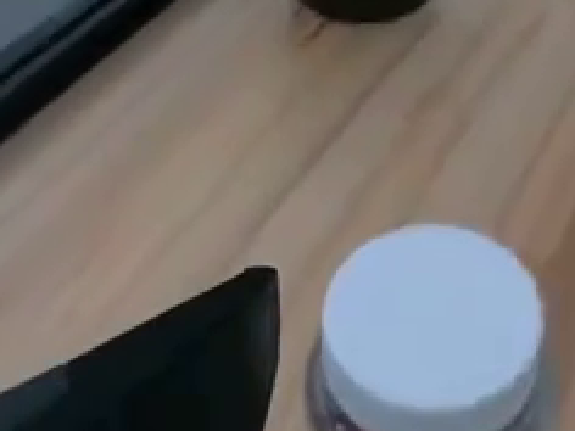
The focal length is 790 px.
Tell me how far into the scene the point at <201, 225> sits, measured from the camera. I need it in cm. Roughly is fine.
It's roughly 35cm from the lens.
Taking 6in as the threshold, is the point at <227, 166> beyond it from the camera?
yes
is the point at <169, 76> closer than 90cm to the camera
yes
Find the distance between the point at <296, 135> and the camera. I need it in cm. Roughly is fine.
38cm, roughly.
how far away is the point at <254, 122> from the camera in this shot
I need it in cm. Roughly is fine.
39cm or so.
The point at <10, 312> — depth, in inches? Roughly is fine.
It's roughly 13in from the lens.
